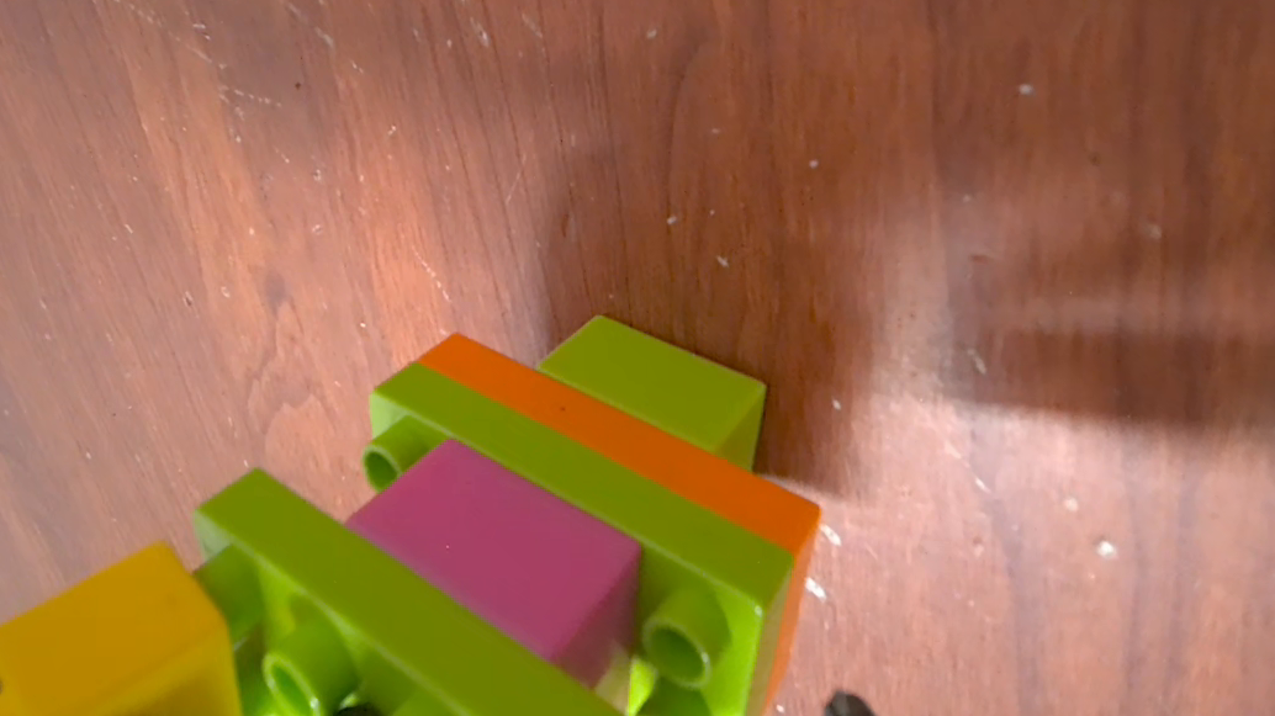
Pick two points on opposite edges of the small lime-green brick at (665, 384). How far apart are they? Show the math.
True span ≈ 3.3 cm
Edges: (567, 339), (759, 428)
Span in pixels = √((759 - 567)² + (428 - 339)²) = 212 px
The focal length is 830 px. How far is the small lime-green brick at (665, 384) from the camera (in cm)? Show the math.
Distance from the camera = focal length · true span / span in pixels = 830 · 3.3 / 212 = 12.9 cm
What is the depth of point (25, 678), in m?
0.09
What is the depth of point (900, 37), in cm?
10.1
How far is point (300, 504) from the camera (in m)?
0.10
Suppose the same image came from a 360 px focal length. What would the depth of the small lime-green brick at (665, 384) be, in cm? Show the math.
Distance from the camera = focal length · true span / span in pixels = 360 · 3.3 / 212 = 5.6 cm
